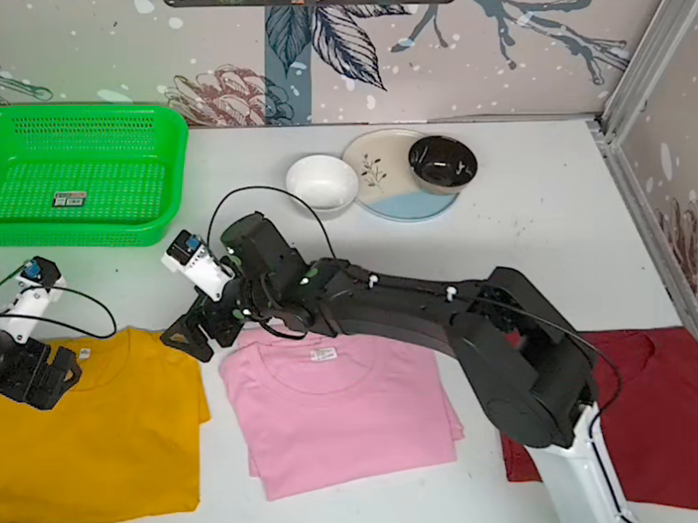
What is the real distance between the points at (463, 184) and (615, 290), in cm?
27.5
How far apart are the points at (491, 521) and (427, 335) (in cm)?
36.9
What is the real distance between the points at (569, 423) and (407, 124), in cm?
77.9
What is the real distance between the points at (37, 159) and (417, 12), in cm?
71.1
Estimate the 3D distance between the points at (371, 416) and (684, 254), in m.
0.613
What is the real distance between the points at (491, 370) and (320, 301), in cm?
20.5
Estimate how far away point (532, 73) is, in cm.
123.4
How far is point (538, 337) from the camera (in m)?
0.579
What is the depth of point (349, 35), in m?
1.173
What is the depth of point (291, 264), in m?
0.773
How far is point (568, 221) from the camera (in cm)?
109.5
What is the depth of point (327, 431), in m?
0.871
